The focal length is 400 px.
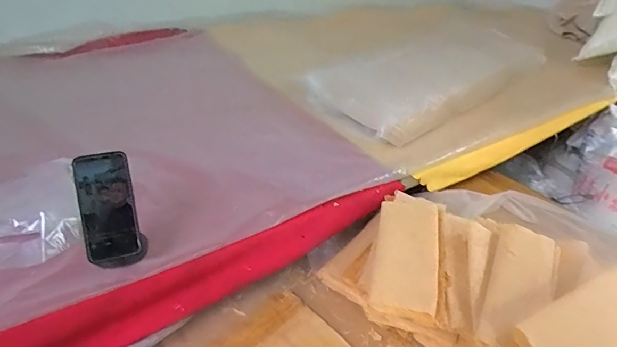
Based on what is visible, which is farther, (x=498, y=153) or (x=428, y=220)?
(x=498, y=153)

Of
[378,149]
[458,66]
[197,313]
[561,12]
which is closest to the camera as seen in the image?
[197,313]

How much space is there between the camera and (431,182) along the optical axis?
96.6cm

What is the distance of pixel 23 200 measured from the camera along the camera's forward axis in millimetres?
752

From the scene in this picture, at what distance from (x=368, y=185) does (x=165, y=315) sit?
0.464 m

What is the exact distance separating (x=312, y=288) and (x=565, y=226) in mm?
624

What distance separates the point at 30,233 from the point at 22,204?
92 millimetres

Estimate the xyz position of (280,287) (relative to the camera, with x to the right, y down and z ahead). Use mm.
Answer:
(-54, 219, 773)

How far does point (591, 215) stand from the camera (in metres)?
1.408

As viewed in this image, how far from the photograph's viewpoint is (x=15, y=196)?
748mm

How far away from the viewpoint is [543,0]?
2.051 m

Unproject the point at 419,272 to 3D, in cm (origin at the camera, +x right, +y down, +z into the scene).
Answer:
(17.8, 15.9, 65.5)

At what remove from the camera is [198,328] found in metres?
0.688

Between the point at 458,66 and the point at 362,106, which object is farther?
the point at 458,66

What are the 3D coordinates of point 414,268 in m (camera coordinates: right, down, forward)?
(0.173, 0.155, 0.661)

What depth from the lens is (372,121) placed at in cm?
103.7

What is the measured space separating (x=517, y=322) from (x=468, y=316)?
70mm

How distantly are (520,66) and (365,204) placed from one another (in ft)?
3.064

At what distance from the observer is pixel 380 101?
1.052 metres

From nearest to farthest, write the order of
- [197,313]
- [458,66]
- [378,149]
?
1. [197,313]
2. [378,149]
3. [458,66]

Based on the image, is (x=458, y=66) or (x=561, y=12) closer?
(x=458, y=66)

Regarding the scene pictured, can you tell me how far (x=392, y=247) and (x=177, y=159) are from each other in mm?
593

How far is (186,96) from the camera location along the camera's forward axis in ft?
3.528
